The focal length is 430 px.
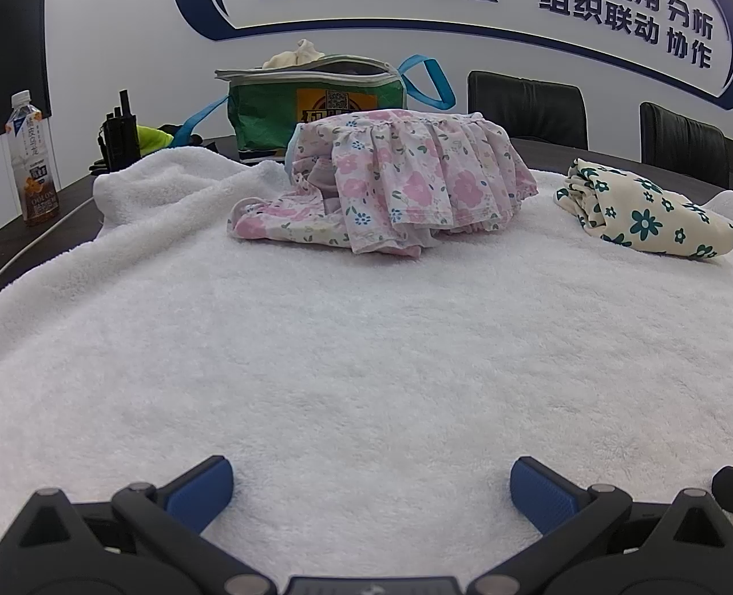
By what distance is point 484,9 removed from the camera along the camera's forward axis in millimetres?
2025

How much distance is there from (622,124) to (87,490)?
305.1cm

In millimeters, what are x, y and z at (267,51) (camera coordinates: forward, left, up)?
(2168, 574, 1470)

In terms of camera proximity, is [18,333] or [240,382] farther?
[18,333]

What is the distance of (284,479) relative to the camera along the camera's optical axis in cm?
14.3

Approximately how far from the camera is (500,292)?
0.867 feet

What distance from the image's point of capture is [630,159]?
2373 mm

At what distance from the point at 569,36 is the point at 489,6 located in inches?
20.41

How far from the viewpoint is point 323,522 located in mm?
128

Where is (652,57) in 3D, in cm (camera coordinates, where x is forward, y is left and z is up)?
(201.3, -182.1, 168.2)

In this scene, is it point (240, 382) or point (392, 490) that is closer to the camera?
point (392, 490)

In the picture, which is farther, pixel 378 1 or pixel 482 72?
pixel 378 1

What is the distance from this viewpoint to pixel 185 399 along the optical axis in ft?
0.585

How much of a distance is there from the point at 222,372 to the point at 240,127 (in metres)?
0.543

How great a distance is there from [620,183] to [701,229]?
98 mm

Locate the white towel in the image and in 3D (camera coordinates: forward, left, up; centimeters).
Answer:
[374, 348], at (21.2, -0.4, -2.6)

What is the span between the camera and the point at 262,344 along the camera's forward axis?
21.5 centimetres

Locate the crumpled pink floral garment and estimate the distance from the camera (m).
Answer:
(403, 188), 0.290 m

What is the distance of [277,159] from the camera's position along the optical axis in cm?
61.8
